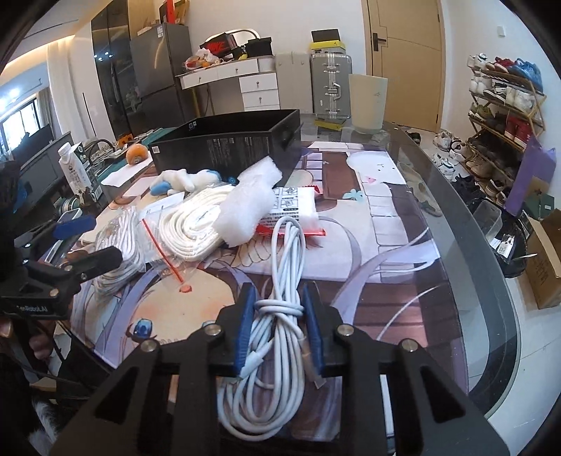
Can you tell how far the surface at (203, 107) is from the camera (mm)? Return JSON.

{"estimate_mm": 2158}

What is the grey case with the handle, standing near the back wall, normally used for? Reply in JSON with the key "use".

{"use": "carrying clothes and belongings when travelling"}

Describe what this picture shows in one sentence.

A gripper holds a tied bundle of white cord over a glossy table with more cord bundles, a black bin and other items on it, in a room with a door and a shoe rack.

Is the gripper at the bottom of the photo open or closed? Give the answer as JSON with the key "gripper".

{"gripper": "closed"}

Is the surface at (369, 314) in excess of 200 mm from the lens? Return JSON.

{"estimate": false}

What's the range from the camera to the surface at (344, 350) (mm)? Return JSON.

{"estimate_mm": 70}

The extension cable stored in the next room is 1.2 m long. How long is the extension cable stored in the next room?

The extension cable is 1.2 m long.

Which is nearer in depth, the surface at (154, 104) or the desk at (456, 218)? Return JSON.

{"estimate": "desk at (456, 218)"}

